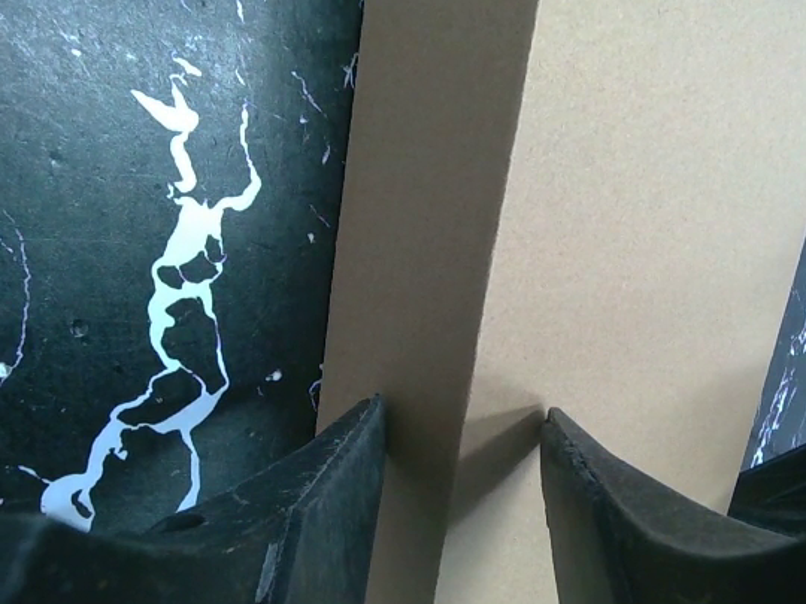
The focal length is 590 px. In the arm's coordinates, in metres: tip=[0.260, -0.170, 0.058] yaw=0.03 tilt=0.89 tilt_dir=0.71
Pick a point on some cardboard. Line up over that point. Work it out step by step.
Cardboard: pixel (638, 227)
Going straight down, the gripper lands at: (459, 418)
Gap right in the picture ≈ 0.042 m
Gap up in the picture ≈ 0.047 m
Picture right, in the arm's axes = (cos(yaw), sin(yaw)) = (cos(0.03), sin(0.03)) = (1.000, 0.030)
Picture up, in the arm's axes = (-sin(yaw), cos(yaw)) = (-0.030, 1.000)
Move = gap right × picture right + gap up × picture up = 0.042 × (1.000, 0.030) + 0.047 × (-0.030, 1.000) = (0.041, 0.048) m
Target = tip + move = (0.260, -0.170) + (0.041, 0.048) = (0.301, -0.122) m
Distance to move = √(0.041² + 0.048²) = 0.063 m
Lined up before the move (within 0.02 m)? 0.063 ≥ 0.02, so no
